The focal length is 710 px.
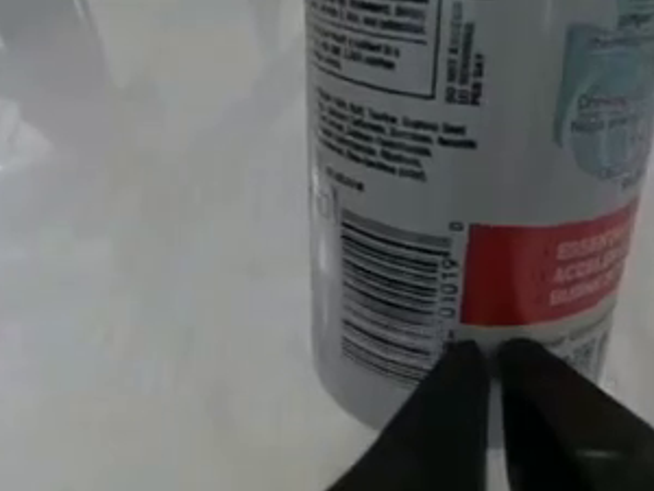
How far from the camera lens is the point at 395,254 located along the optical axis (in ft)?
0.349

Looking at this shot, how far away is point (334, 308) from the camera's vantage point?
0.119m

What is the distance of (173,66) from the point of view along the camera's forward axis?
309 mm

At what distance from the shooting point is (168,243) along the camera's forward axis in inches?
9.39

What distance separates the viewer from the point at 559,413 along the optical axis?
7.7cm

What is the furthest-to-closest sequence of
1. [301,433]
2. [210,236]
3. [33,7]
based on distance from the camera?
[33,7], [210,236], [301,433]

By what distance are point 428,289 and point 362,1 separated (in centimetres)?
4.2

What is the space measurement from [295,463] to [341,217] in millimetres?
91

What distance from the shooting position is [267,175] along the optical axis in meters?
0.255

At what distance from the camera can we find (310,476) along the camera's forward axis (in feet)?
0.579

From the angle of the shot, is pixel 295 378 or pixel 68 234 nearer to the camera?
pixel 295 378

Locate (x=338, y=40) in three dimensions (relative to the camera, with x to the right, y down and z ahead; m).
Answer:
(0.002, -0.028, 0.099)

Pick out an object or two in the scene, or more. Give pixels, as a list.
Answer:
- red band (546, 286)

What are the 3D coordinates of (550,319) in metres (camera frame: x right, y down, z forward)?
(0.035, 0.012, 0.107)

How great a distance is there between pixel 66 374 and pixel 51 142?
4.32 inches

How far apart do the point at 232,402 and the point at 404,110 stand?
0.120 meters

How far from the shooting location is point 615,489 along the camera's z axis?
6.1 cm
